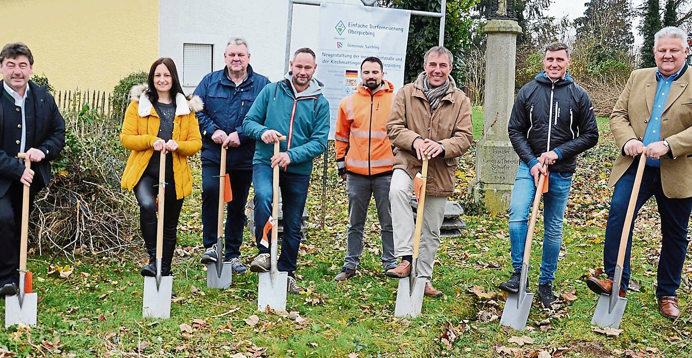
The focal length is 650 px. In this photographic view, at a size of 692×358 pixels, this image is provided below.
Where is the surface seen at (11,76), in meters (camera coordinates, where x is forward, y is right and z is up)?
(4.31, -2.21, 0.68)

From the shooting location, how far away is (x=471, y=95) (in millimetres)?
20484

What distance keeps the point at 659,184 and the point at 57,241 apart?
4.90m

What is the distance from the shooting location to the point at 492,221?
8109 mm

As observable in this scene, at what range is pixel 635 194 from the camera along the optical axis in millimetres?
4566

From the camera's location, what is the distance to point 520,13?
32.2 metres

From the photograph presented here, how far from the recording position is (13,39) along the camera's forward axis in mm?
12656

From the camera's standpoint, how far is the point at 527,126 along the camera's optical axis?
504cm

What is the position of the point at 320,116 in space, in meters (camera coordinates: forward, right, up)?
(5.12, -0.20, 0.49)

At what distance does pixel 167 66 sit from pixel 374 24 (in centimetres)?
268

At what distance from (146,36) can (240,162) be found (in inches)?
355

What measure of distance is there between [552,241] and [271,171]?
7.35ft

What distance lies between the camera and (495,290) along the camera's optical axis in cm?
554

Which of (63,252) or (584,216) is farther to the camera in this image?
(584,216)

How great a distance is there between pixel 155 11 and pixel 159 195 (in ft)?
31.8

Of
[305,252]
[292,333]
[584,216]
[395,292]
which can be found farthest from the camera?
[584,216]

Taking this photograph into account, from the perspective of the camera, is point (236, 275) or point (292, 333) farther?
point (236, 275)

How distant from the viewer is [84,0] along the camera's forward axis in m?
12.9

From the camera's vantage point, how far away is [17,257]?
4.50 meters

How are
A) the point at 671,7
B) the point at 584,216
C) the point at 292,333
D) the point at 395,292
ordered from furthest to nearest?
1. the point at 671,7
2. the point at 584,216
3. the point at 395,292
4. the point at 292,333

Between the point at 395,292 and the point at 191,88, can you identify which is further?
the point at 191,88

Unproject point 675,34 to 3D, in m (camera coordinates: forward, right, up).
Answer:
(4.52, 2.28, 1.00)

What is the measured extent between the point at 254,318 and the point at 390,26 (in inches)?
141
